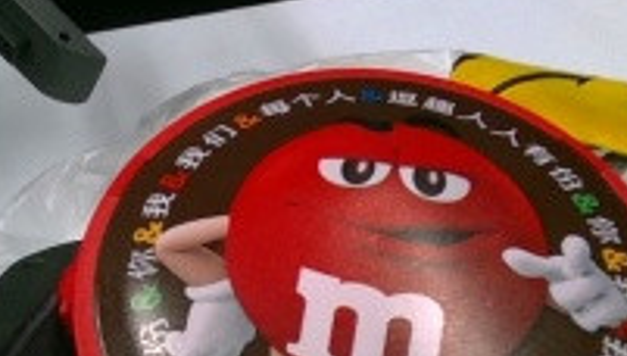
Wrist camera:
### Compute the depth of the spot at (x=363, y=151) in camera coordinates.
About 88 mm.

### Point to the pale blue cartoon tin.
No pale blue cartoon tin in view.

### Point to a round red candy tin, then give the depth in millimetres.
(x=385, y=310), 72 mm

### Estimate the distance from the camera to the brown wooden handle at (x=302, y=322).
Not in this picture.

